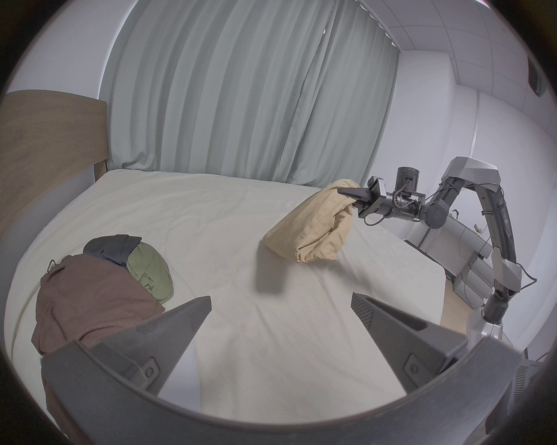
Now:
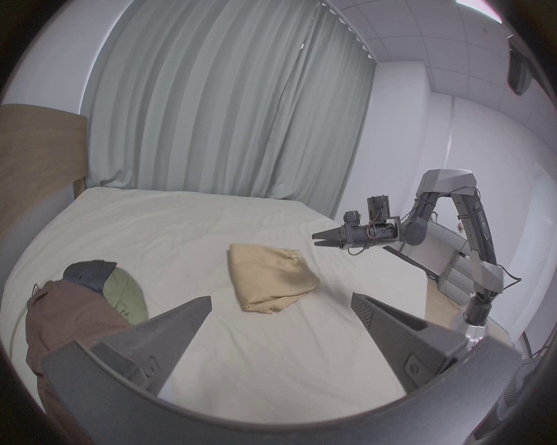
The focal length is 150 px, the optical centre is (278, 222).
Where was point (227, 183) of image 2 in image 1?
[249, 167]
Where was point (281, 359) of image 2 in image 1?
[307, 339]
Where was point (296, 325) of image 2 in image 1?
[322, 306]
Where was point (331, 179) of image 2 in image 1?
[354, 167]
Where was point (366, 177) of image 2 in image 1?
[389, 167]
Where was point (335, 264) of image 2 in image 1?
[358, 250]
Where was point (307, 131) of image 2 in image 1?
[331, 117]
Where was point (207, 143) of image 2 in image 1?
[229, 126]
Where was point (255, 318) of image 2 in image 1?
[282, 297]
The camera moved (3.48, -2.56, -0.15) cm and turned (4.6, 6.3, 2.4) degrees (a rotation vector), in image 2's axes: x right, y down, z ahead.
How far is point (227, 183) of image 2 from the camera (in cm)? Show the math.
Match in image 1: (249, 167)
Lens distortion: small
Corrected for the turn = (249, 167) rotated by (-4.6, -6.3, -2.4) degrees = (230, 181)
Shift in x = 230 − 227 = 3 px, too small to triangulate
Depth ≈ 121.7 cm
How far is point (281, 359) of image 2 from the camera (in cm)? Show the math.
Match in image 1: (307, 339)
Lens distortion: too large to triangulate
Depth ≈ 23.3 cm
